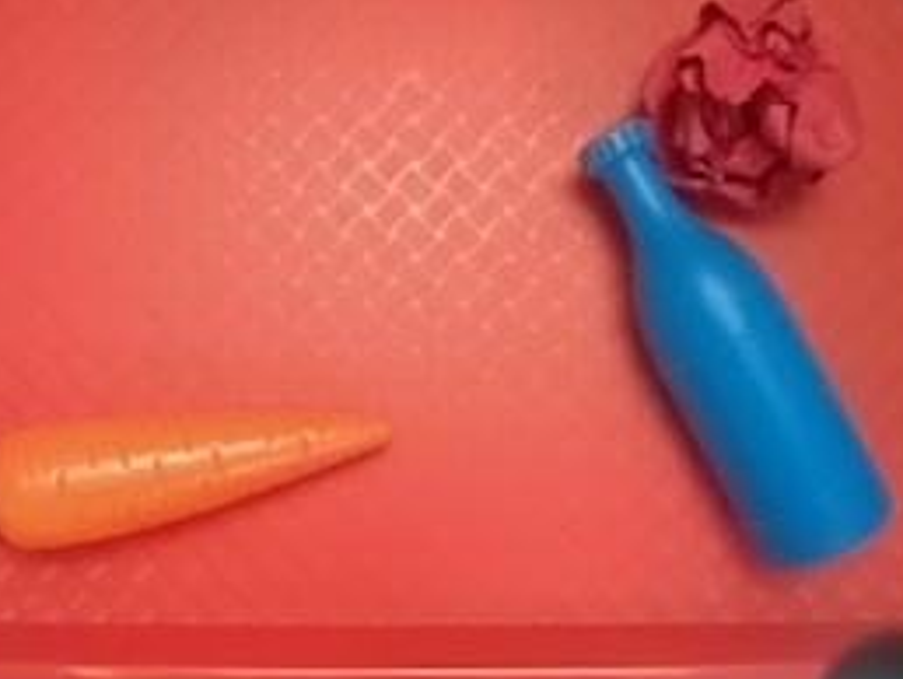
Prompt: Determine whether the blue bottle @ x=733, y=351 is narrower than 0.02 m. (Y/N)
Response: N

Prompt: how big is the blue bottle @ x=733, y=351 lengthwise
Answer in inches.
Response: 4.4 in

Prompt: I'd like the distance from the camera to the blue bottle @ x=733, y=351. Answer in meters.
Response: 0.265 m

